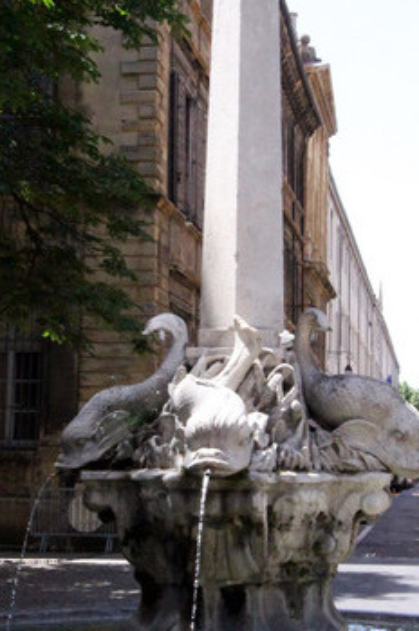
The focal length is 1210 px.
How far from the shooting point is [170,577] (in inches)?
286

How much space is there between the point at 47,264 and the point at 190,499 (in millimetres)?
10649

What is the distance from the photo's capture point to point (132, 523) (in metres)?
7.19

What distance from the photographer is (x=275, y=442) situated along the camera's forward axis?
700 cm

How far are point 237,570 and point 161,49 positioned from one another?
57.4 ft

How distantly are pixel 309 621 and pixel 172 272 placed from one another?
16.7m

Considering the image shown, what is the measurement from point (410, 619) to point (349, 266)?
62741 mm

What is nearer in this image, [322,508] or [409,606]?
[322,508]

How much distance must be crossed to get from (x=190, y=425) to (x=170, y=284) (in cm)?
1686

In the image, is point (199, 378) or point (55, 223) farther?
point (55, 223)

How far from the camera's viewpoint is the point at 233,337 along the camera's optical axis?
755cm

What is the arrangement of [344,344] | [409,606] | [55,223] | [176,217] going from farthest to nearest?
1. [344,344]
2. [176,217]
3. [55,223]
4. [409,606]

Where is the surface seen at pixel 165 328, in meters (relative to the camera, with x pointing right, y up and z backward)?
(-0.28, -0.08, -7.85)

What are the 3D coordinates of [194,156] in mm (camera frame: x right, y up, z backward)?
(-331, 3479, -26892)

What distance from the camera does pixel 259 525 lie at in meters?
6.81

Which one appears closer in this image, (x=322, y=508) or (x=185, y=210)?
(x=322, y=508)

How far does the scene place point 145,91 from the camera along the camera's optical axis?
22691 millimetres

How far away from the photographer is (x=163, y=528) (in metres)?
7.07

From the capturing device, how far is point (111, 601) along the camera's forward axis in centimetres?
1374

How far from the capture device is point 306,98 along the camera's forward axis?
45189 mm

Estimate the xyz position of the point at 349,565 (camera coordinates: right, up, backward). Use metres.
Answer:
(2.27, -4.05, -19.49)

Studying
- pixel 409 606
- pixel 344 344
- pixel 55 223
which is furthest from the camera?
pixel 344 344

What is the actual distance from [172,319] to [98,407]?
80cm
